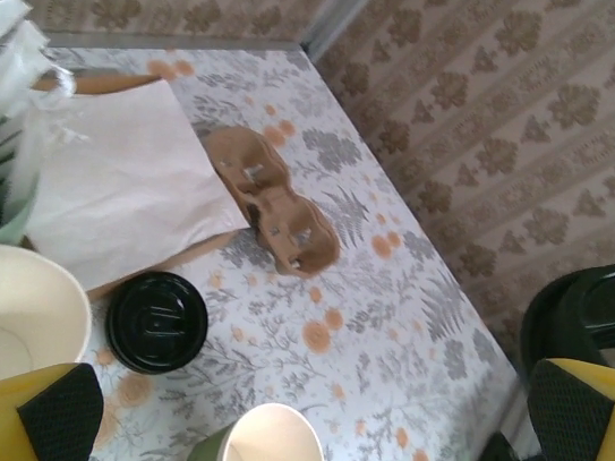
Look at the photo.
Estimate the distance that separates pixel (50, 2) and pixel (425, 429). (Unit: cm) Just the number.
69.4
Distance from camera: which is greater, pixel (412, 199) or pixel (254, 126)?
pixel (412, 199)
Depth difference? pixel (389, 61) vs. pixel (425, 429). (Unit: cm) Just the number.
24.6
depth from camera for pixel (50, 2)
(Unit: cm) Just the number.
50.0
